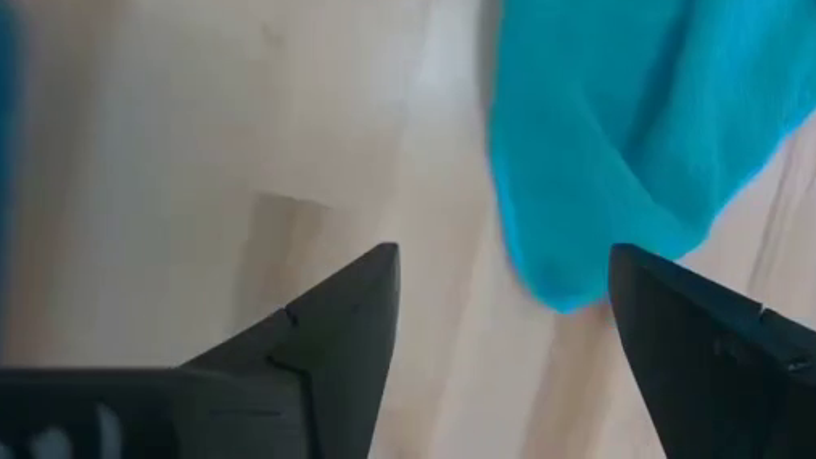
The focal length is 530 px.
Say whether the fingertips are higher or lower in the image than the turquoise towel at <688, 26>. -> lower
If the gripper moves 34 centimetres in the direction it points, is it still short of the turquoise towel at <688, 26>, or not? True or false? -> false
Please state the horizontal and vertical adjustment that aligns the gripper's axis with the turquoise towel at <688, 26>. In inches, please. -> right: 3.6 inches, then up: 1.4 inches
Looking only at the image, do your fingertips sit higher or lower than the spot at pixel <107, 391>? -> higher
